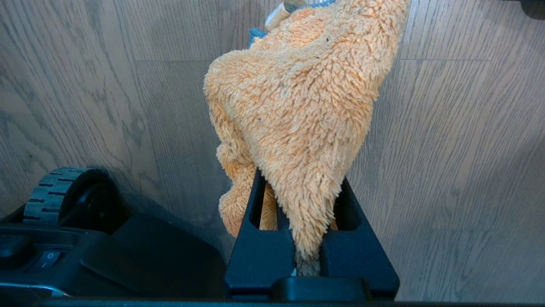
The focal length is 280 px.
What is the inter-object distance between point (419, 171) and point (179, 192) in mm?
408

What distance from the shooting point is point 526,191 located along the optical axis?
0.455 m

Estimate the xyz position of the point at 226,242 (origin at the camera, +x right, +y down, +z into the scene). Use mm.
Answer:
(-91, 170, 538)

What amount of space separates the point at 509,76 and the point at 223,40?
0.387 m

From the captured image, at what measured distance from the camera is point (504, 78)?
37.2 centimetres

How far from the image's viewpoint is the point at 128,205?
49.4cm

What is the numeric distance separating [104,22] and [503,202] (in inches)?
26.45

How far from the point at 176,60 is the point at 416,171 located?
1.335 feet

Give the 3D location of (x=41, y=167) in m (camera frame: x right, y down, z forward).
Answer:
(-0.382, 0.019, 0.450)

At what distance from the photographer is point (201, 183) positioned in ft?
1.540

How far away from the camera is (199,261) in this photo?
492 mm

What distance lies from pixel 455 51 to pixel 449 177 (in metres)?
0.210

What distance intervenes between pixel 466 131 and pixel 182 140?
43.6cm

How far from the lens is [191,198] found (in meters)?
0.485

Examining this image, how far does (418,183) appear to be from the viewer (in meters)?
0.467

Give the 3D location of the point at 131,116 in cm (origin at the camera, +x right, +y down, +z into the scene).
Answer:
(-21.2, -5.9, 40.9)

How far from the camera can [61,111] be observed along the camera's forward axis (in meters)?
0.403

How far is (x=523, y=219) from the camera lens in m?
0.484
